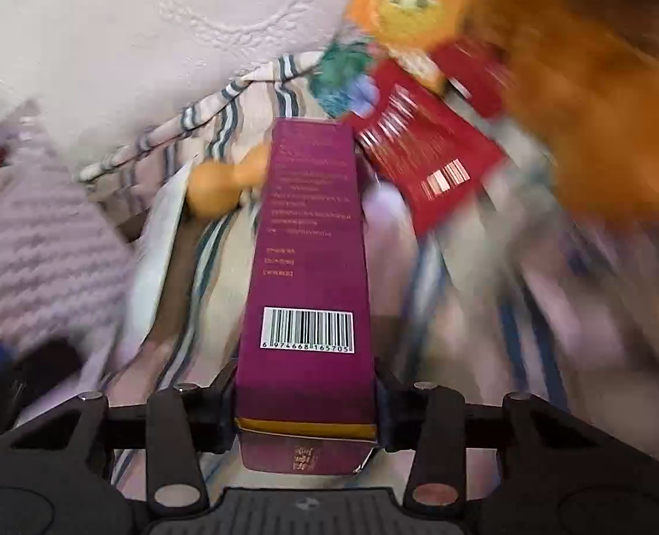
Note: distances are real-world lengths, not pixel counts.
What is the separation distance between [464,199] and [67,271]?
0.234m

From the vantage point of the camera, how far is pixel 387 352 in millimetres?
172

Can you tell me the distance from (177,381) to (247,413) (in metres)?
0.138

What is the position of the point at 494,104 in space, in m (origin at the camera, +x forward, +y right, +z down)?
(0.197, 0.083, -0.081)

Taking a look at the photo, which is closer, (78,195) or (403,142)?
(403,142)

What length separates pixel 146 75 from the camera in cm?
34.7

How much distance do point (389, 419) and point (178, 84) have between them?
0.356m

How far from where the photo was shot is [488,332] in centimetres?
15.3

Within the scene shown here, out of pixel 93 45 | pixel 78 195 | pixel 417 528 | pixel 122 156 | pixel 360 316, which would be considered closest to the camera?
pixel 417 528

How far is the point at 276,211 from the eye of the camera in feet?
0.492

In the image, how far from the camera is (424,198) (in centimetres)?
19.1

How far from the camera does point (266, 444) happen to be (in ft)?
0.356

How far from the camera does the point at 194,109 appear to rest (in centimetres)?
36.4

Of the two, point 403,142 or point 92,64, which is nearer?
point 403,142

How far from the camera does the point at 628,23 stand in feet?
0.355

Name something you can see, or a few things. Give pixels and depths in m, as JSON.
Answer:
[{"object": "long magenta cardboard box", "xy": [307, 258], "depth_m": 0.139}]

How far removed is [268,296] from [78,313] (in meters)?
0.179

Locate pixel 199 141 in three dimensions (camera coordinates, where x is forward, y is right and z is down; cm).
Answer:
(34.9, -10.9, -10.8)
